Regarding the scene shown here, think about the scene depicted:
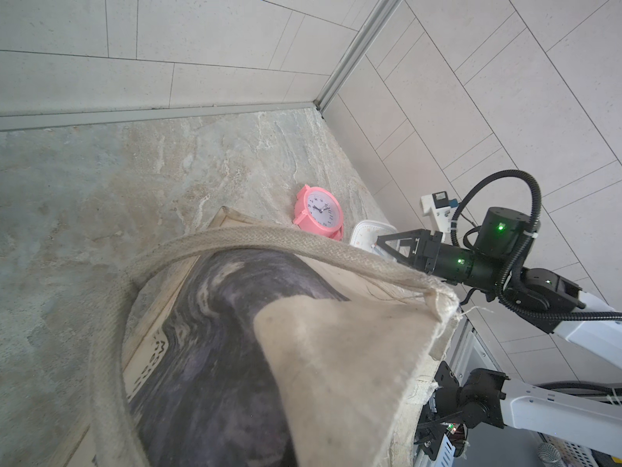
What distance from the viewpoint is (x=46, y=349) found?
0.929 ft

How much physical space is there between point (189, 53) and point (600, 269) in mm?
895

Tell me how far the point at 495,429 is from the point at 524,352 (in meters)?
0.21

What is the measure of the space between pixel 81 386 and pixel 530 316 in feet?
1.88

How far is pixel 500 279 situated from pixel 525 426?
0.837ft

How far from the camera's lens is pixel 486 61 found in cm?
54.5

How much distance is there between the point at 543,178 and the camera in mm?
543

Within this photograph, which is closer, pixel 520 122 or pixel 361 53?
pixel 520 122

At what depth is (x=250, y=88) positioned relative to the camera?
603mm

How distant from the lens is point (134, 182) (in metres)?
0.41

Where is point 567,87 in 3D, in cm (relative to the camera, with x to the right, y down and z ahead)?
(48.7, -25.8, 48.3)

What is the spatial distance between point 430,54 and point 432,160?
22.3 cm

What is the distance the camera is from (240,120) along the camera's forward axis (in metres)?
0.58

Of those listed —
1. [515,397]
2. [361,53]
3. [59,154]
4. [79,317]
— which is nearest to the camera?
[79,317]

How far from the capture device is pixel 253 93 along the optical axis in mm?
620

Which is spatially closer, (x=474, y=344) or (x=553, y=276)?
(x=553, y=276)

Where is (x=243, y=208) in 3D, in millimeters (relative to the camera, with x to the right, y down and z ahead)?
(-125, -42, 491)

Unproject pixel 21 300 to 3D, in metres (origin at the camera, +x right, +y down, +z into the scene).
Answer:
(-0.310, 0.067, 0.290)

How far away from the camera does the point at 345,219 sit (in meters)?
0.64

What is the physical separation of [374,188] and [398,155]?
11.6cm

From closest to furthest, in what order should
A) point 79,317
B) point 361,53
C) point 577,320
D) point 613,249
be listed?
1. point 79,317
2. point 577,320
3. point 613,249
4. point 361,53

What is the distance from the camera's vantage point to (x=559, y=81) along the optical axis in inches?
19.21

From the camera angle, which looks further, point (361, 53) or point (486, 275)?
point (361, 53)
